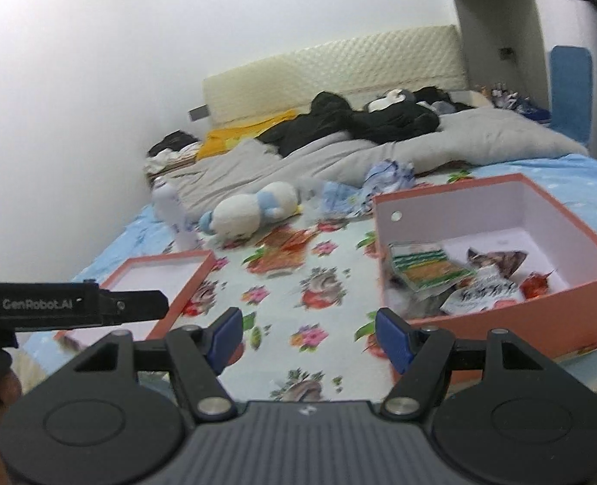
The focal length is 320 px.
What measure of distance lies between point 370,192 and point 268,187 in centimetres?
26.2

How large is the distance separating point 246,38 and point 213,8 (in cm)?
37.2

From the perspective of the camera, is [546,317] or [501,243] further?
[501,243]

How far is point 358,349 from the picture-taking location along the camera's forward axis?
0.416 metres

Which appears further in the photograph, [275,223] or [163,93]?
[163,93]

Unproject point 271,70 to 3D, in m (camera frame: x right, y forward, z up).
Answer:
(-0.191, 1.927, 1.151)

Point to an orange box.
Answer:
(580,311)

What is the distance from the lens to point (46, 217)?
1.241 meters

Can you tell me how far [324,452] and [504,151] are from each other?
3.242 feet

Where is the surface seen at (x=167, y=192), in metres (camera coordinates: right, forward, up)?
(-0.310, 0.707, 0.118)

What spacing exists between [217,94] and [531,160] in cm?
199.7

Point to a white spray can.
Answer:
(173,214)

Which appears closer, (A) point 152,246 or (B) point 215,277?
(B) point 215,277

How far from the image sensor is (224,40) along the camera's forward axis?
6.305 feet

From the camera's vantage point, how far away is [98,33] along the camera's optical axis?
1496 mm

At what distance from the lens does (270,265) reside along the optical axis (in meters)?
0.670

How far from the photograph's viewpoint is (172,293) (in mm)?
679

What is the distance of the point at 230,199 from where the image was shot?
78.1 cm

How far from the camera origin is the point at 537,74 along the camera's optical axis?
1366 mm
